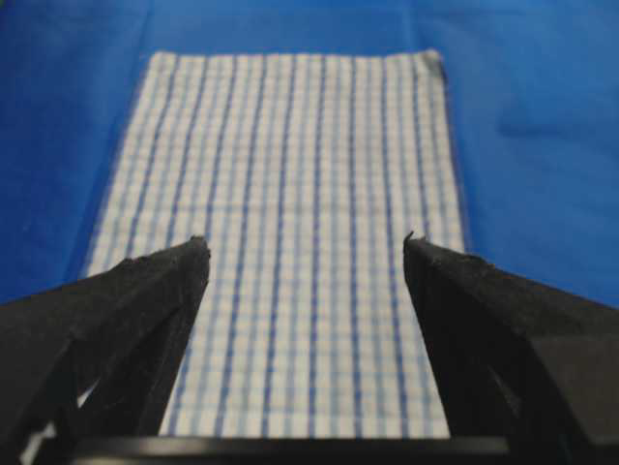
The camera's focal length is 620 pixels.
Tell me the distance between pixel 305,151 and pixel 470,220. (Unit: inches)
5.2 inches.

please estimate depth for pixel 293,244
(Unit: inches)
16.2 inches.

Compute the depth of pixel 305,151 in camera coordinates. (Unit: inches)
18.4 inches.

